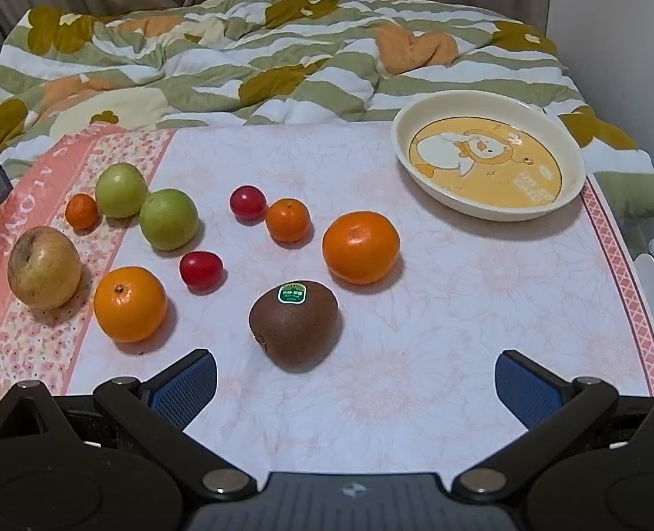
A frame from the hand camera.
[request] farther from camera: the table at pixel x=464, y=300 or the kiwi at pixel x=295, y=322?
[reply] table
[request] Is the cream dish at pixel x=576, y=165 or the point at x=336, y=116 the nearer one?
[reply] cream dish at pixel x=576, y=165
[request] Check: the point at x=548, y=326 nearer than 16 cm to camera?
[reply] no
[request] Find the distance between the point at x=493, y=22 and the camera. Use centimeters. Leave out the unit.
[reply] 105.2
